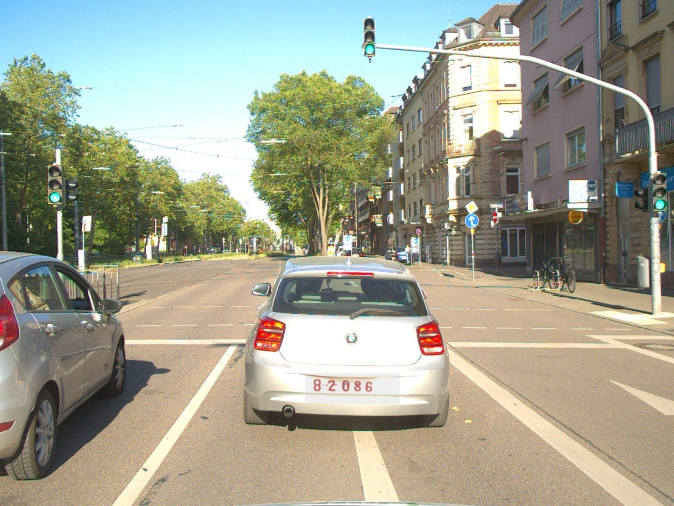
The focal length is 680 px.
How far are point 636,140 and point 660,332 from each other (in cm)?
1131

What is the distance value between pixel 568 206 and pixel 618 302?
8.66 metres

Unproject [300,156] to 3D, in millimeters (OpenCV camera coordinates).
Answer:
(-3411, -8513, 62869)

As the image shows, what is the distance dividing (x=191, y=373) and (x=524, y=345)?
5.47 m

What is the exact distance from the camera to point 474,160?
161ft

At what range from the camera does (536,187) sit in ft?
110

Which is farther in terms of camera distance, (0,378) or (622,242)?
(622,242)

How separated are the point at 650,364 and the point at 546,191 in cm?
2416

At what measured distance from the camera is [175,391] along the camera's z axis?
7131 millimetres

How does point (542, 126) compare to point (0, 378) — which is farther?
point (542, 126)

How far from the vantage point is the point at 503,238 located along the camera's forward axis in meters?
50.0

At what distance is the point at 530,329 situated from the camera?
13.0 m

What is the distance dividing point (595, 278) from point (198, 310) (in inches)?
683

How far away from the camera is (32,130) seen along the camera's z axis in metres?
60.5

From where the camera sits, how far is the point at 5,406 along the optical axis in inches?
156

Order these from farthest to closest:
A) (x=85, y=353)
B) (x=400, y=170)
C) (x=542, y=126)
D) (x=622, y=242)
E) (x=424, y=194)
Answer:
(x=400, y=170)
(x=424, y=194)
(x=542, y=126)
(x=622, y=242)
(x=85, y=353)

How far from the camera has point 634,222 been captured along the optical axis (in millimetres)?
23962

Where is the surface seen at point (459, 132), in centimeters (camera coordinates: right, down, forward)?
(918, -860, 5094)

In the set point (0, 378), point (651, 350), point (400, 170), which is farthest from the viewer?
point (400, 170)

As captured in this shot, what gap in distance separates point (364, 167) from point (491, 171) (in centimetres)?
1636

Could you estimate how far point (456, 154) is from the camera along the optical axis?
163ft

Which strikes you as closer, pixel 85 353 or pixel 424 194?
pixel 85 353

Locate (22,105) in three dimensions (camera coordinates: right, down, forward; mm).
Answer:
(-24445, -10933, 52477)
